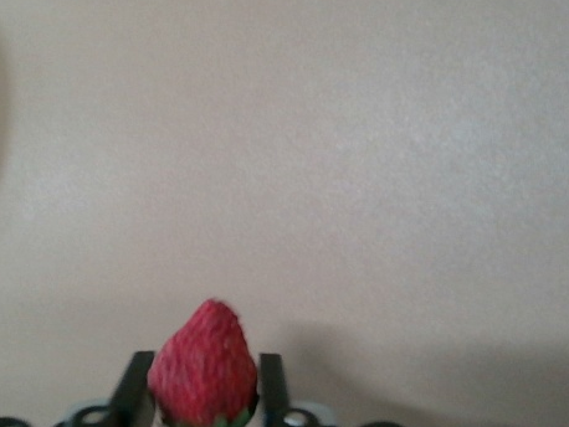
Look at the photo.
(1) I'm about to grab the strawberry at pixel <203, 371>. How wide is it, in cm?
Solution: around 3.0 cm
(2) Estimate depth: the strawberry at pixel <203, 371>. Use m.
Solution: around 0.121 m
